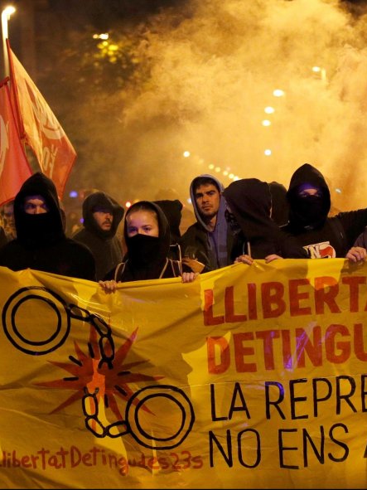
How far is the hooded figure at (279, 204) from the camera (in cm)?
700.4
